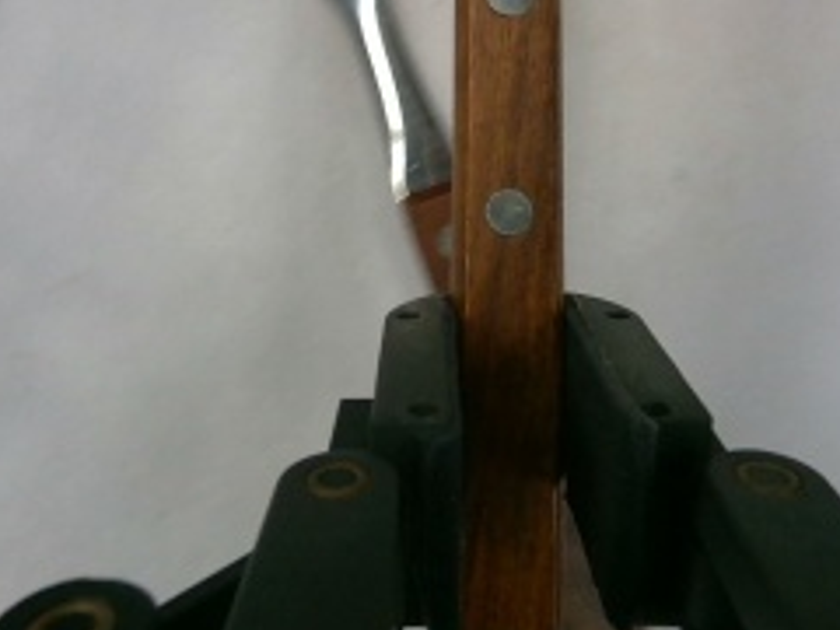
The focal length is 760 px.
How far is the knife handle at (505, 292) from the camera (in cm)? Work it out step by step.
Real size ≈ 1.2 cm
Endpoints: (453, 292), (561, 292)
Size in the image = 561 - 453 = 108 px
Distance from the camera = focal length · real size / size in the image = 760 · 1.2 / 108 = 8.4 cm
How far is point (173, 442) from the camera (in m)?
0.140
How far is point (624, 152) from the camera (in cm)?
14.5
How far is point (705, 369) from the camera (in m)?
0.146
